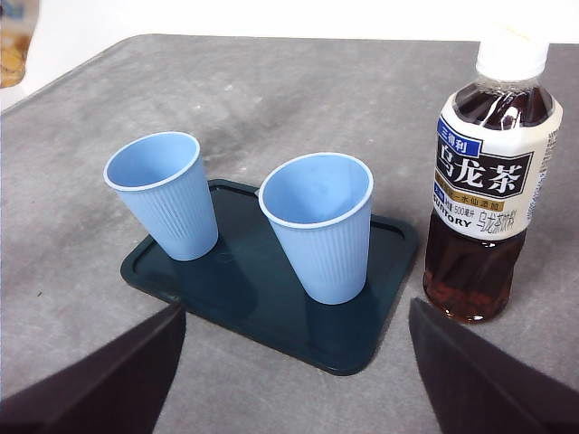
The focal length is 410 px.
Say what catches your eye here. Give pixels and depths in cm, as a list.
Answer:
- tray (262, 298): 36.2 cm
- dark bottle (483, 182): 22.0 cm

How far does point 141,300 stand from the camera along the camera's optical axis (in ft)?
1.27

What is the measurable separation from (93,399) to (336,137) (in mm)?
479

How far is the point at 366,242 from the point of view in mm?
314

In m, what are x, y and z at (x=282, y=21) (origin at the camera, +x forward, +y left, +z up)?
(0.772, 0.026, 0.367)

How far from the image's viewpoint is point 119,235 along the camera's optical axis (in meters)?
0.46

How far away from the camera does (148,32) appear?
36.57 inches

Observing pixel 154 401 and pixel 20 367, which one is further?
pixel 20 367

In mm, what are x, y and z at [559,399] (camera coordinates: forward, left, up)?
(71, -46, -32)

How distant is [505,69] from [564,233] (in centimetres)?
23.3

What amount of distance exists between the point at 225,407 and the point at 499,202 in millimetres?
235

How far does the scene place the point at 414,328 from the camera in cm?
11.7

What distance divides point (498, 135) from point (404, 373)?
0.603 ft

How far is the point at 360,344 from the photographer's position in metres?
0.32

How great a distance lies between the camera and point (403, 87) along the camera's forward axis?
58.6 cm

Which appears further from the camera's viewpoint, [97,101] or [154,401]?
[97,101]

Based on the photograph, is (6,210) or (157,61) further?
(157,61)

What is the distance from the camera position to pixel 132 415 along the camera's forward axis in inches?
3.60
